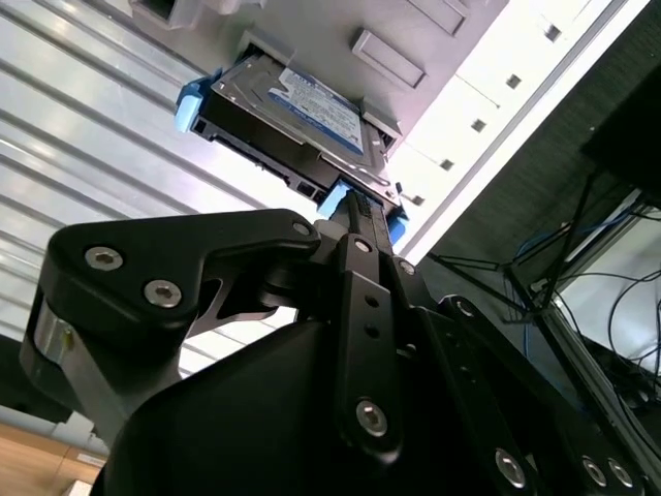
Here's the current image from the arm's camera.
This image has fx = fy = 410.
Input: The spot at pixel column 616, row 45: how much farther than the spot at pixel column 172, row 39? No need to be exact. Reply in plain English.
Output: Roughly 0.73 m farther from the camera.
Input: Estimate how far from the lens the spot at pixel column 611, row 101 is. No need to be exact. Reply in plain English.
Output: About 1.10 m from the camera.
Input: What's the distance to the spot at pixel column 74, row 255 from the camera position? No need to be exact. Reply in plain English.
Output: The camera is 0.07 m from the spot at pixel column 74, row 255.
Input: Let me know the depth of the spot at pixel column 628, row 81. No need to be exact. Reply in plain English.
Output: Roughly 1.07 m.
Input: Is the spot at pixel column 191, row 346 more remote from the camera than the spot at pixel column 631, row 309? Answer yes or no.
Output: no
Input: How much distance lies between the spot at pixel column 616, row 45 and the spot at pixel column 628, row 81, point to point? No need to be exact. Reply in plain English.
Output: Just about 0.10 m.
